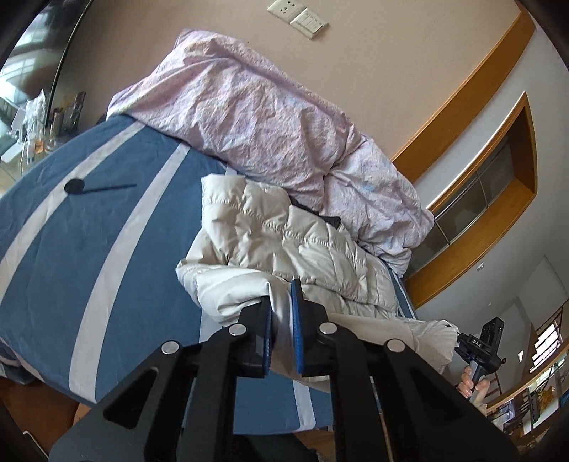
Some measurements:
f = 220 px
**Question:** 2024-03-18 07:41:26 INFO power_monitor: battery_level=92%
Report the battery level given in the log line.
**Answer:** The battery level is 92%.

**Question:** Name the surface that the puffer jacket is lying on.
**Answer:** It is lying on a bed with a dark blue and pale striped cover.

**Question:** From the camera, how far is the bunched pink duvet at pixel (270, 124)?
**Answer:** 0.483 m

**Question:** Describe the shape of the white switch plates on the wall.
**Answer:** Roughly square

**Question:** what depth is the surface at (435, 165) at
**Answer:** 0.746 m

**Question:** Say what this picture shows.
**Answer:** A black gripper reaches over a cream puffer jacket on a striped bed, with a bunched pink duvet behind it and a hand holding another black device at the right.

